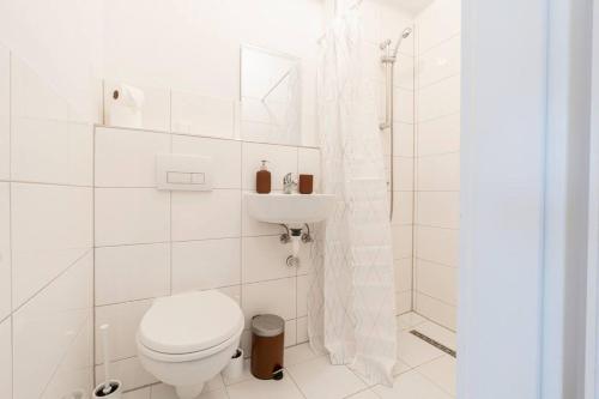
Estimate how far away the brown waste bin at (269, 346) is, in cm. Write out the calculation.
Edges: (267, 313), (267, 380)
Actual span ≈ 33.1 cm
Span in pixels = 380 - 313 = 67 px
Focal length ≈ 280 px
Depth = focal length * actual span / span in pixels = 280 * 33.1 / 67 = 138.3 cm
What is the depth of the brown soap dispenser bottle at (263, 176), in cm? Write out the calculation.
Edges: (263, 160), (263, 194)
Actual span ≈ 18.3 cm
Span in pixels = 194 - 160 = 34 px
Depth = focal length * actual span / span in pixels = 280 * 18.3 / 34 = 150.7 cm
